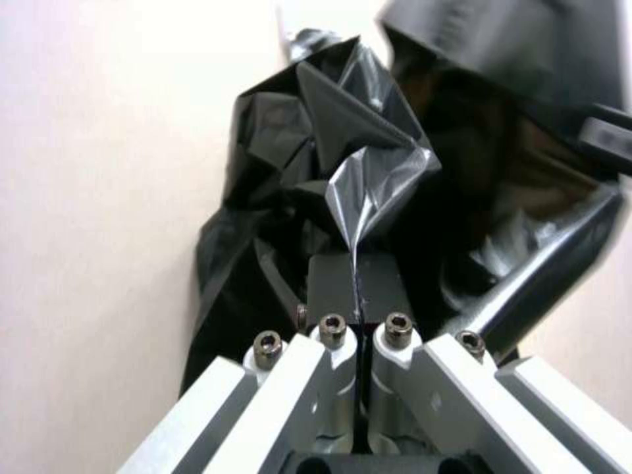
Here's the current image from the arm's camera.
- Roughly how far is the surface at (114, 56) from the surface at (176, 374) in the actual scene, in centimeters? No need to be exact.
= 22
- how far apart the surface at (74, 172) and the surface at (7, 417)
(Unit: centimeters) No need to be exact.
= 15
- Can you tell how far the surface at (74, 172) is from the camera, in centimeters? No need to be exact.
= 26
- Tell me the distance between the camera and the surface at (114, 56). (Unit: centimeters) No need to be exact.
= 28
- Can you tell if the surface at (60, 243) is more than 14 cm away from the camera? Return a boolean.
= true
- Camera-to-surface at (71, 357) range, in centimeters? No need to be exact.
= 25
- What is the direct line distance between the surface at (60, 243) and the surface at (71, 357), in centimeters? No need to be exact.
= 7
